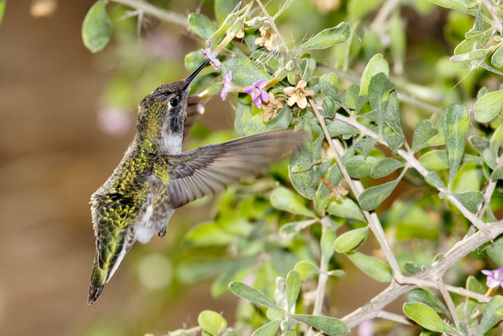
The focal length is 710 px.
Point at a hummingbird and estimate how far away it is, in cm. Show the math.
Position in the image: (168, 176)
Opposite edges: (88, 298), (292, 131)
Apparent size = √((292 - 88)² + (298 - 131)²) = 264 px
Physical size ≈ 9.1 cm
Distance from the camera = focal length · physical size / apparent size = 710 · 9.1 / 264 = 24.5 cm
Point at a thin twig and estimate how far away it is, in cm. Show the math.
Position in the image: (357, 193)
Opposite edges: (308, 99), (401, 275)
Apparent size = √((401 - 308)² + (275 - 99)²) = 199 px
Physical size ≈ 5.9 cm
Distance from the camera = focal length · physical size / apparent size = 710 · 5.9 / 199 = 21.1 cm
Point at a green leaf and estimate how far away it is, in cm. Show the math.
Position in the image: (455, 136)
Opposite edges: (449, 188), (457, 105)
Apparent size = √((457 - 449)² + (188 - 105)²) = 83 px
Physical size ≈ 2.4 cm
Distance from the camera = focal length · physical size / apparent size = 710 · 2.4 / 83 = 20.5 cm
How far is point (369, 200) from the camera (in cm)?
20.5
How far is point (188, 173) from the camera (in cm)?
23.7
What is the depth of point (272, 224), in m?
0.29
